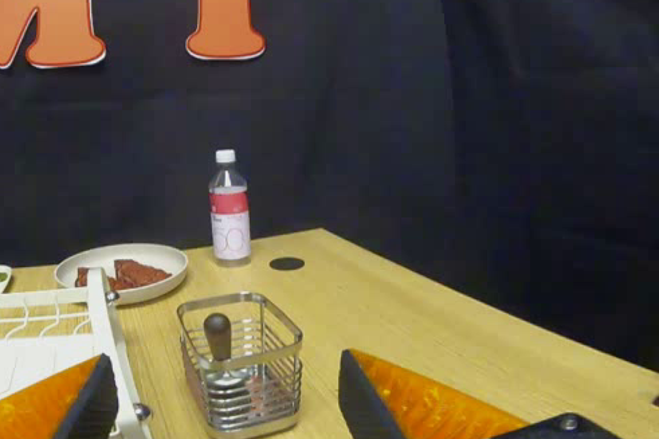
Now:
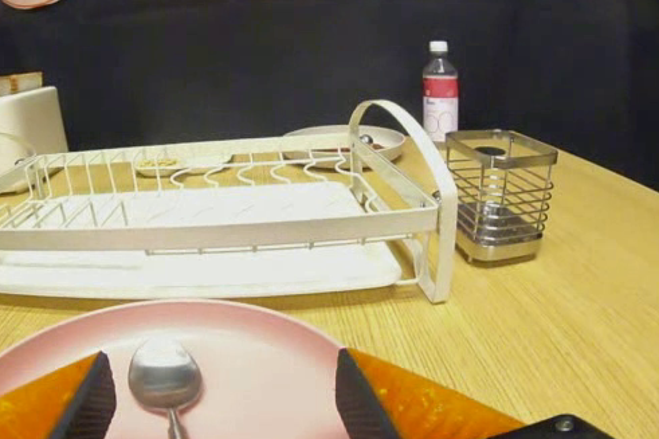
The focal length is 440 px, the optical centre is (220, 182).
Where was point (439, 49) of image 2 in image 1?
[226, 159]
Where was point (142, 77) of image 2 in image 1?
out of view
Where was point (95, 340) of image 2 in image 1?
out of view
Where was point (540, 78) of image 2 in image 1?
[353, 168]
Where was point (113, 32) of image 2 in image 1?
out of view
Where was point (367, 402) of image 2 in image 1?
on the gripper
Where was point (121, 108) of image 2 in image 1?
out of view
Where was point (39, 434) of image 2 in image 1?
on the gripper
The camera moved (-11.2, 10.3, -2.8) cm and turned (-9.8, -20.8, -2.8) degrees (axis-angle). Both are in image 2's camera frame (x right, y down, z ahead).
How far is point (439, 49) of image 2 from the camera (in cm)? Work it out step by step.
Same point in image 1: (226, 159)
Lens distortion: too large to triangulate
Depth ≈ 60.6 cm
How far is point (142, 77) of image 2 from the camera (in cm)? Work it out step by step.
Same point in image 1: out of view, so can't triangulate
Depth ≈ 84.6 cm
